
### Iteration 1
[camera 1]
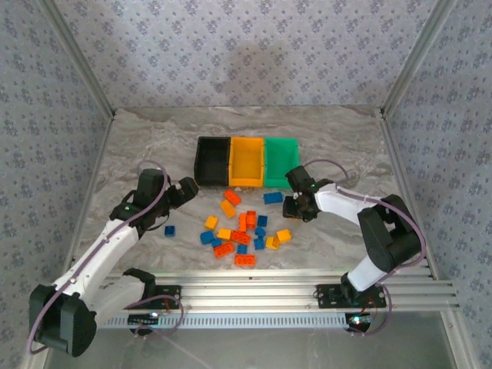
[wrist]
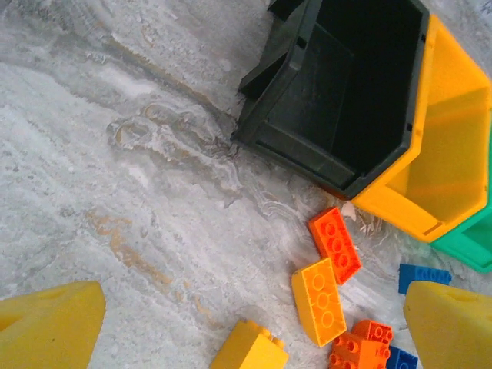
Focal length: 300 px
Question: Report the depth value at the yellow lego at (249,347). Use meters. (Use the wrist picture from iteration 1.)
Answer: ~0.200 metres

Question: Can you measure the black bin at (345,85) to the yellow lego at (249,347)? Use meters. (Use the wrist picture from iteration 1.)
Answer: ~0.261 metres


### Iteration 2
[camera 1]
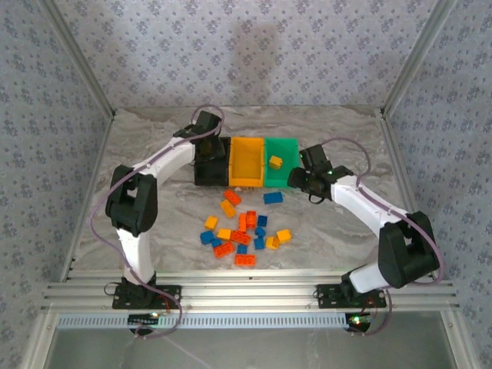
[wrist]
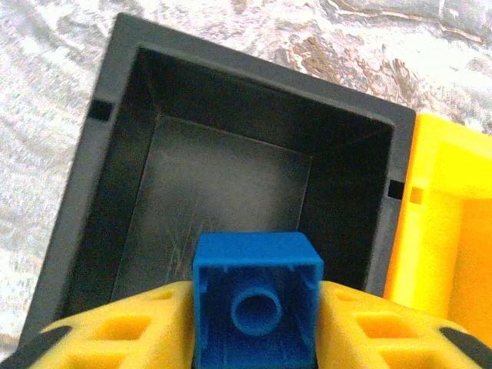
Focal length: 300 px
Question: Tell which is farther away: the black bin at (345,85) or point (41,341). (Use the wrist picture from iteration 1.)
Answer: the black bin at (345,85)

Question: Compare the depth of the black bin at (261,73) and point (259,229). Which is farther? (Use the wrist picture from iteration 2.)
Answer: point (259,229)

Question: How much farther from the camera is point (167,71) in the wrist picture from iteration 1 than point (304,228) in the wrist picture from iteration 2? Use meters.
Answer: 0.040 metres

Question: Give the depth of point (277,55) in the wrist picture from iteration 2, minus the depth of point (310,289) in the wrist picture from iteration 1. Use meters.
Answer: -0.050 metres

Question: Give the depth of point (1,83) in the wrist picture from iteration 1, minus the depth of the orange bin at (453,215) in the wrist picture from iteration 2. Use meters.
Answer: -0.041 metres

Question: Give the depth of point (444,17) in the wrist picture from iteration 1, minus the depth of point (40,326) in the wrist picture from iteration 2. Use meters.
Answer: 0.352 metres

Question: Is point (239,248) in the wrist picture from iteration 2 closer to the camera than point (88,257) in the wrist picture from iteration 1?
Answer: yes

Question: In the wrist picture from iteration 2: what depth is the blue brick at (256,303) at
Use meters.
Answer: ~0.085 metres

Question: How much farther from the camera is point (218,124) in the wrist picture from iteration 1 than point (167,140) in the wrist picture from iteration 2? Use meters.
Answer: 0.064 metres

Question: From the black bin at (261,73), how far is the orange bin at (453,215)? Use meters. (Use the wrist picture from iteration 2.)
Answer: ~0.185 metres

